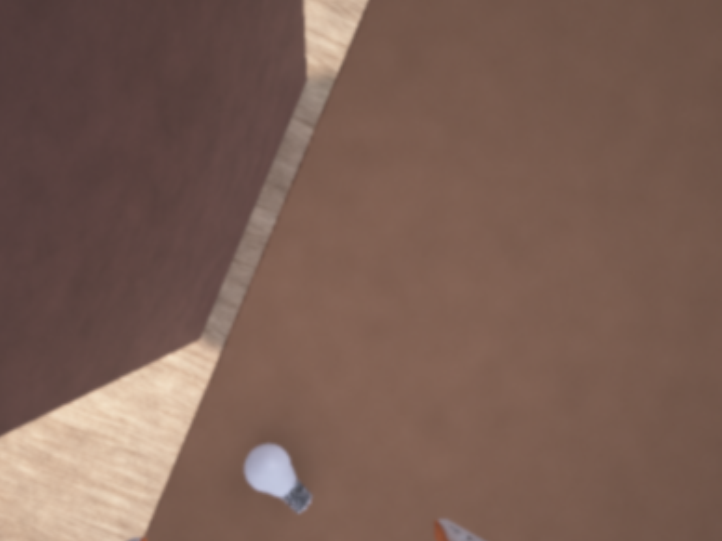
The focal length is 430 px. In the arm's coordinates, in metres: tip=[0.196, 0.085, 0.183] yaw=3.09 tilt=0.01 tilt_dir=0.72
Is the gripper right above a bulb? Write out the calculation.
Bulb: pixel (276, 476)
Where the gripper would land: (305, 401)
Gap right in the image ≈ -0.020 m
Gap up in the image ≈ -0.041 m
Image right, in the arm's axes = (cos(yaw), sin(yaw)) = (cos(3.09), sin(3.09)) = (-0.999, 0.052)
Image up, in the arm's axes = (-sin(yaw), cos(yaw)) = (-0.052, -0.999)
Move = gap right * image right + gap up * image up = -0.020 * (-0.999, 0.052) + (-0.041) * (-0.052, -0.999) = (0.022, 0.040) m
New position = tip + move = (0.196, 0.085) + (0.022, 0.040) = (0.218, 0.125) m
Distance to move = sqrt(0.022^2 + 0.040^2) = 0.046 m
Lined up (within 0.02 m)? 0.046 >= 0.02, so no
